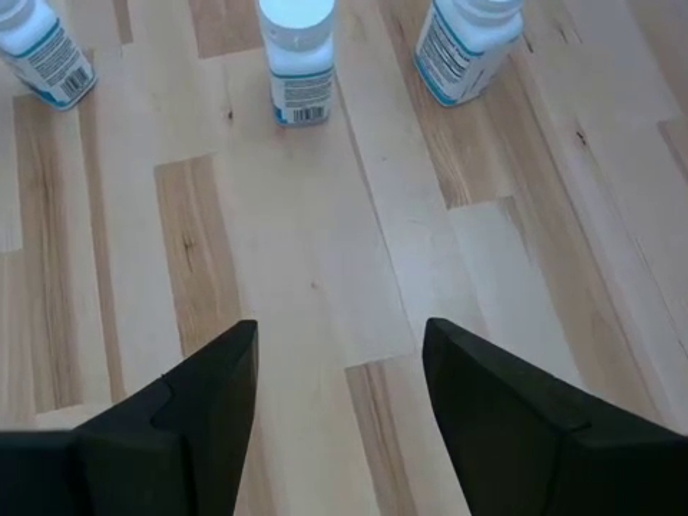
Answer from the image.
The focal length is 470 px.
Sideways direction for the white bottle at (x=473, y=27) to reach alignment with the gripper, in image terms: left.
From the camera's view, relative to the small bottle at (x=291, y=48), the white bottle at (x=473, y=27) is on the right.
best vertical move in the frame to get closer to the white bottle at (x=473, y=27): up
